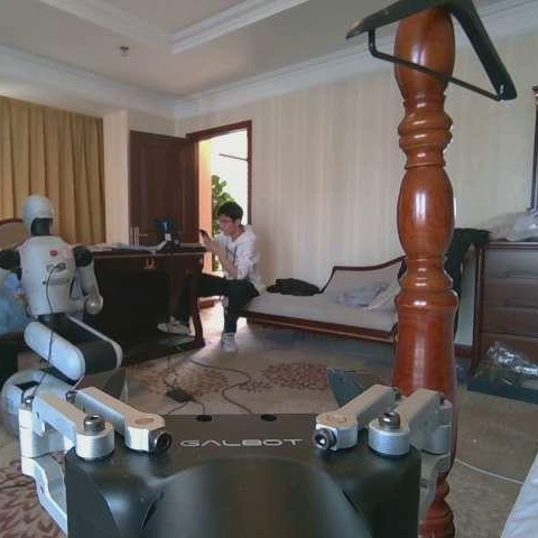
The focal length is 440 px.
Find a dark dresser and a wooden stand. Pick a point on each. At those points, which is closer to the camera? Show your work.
Dark dresser: pixel (519, 302), depth: about 269.7 cm
Wooden stand: pixel (427, 302), depth: about 65.4 cm
Comparison: 65.4 < 269.7
Closer: wooden stand
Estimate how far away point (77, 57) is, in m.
3.87
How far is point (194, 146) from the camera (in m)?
5.06
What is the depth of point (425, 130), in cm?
64.1
